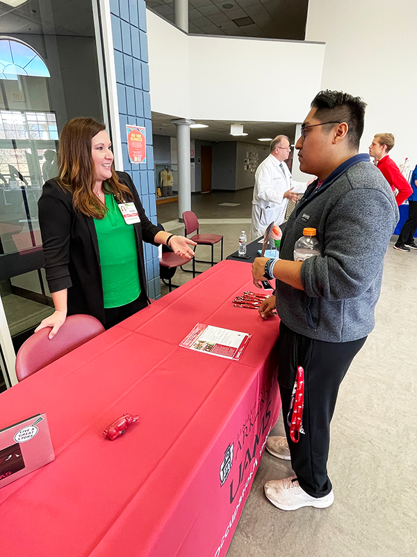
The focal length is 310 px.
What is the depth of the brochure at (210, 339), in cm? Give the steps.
Endpoints: (186, 335), (245, 348)
Physical size: about 24.6 cm
Size in the image = sqrt((245 - 186)^2 + (348 - 335)^2) = 60 px
Distance = focal length * physical size / size in the image = 310 * 24.6 / 60 = 127.1 cm
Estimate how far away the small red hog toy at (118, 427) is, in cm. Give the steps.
Endpoints: (107, 437), (137, 415)
Physical size: about 10.0 cm
Size in the image = sqrt((137 - 107)^2 + (437 - 415)^2) = 37 px
Distance = focal length * physical size / size in the image = 310 * 10.0 / 37 = 83.8 cm
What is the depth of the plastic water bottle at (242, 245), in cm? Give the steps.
Endpoints: (243, 230), (242, 257)
Physical size: about 22.1 cm
Size in the image = sqrt((243 - 242)^2 + (257 - 230)^2) = 27 px
Distance = focal length * physical size / size in the image = 310 * 22.1 / 27 = 253.7 cm
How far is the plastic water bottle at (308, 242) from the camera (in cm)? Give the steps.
Endpoints: (305, 227), (305, 260)
Physical size: about 9.9 cm
Size in the image = 260 - 227 = 33 px
Distance = focal length * physical size / size in the image = 310 * 9.9 / 33 = 93.0 cm
